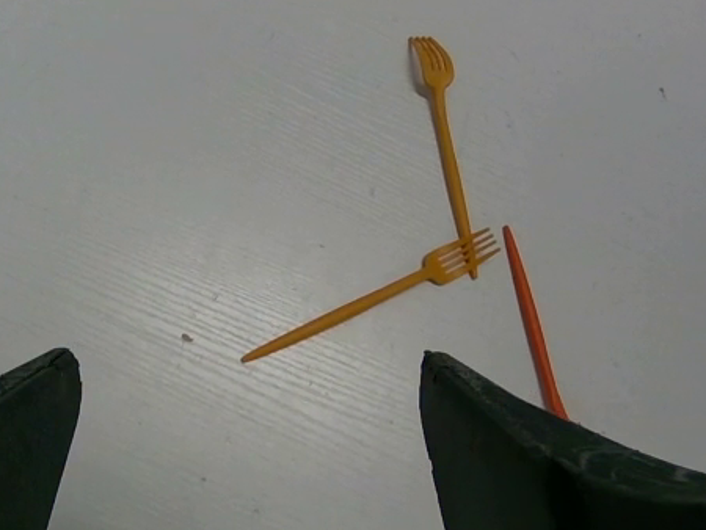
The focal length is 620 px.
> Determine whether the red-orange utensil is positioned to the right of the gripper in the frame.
yes
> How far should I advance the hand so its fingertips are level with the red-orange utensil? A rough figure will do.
~15 centimetres
